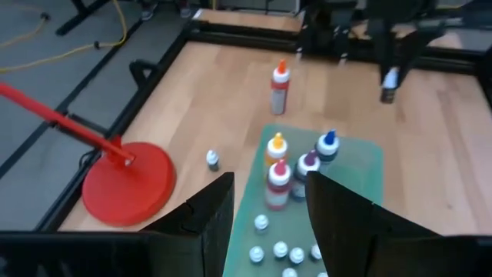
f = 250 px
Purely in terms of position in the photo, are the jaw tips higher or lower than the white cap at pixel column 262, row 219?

Higher

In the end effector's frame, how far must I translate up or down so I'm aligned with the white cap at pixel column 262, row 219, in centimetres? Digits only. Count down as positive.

16.6

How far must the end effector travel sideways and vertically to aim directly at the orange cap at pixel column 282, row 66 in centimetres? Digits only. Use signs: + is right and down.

4.8, -2.9

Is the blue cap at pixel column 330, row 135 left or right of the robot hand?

right

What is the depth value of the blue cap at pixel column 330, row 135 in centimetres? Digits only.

34.0

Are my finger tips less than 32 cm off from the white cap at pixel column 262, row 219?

Yes

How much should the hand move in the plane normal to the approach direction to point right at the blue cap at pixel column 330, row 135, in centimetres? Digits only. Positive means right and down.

10.2, 5.4

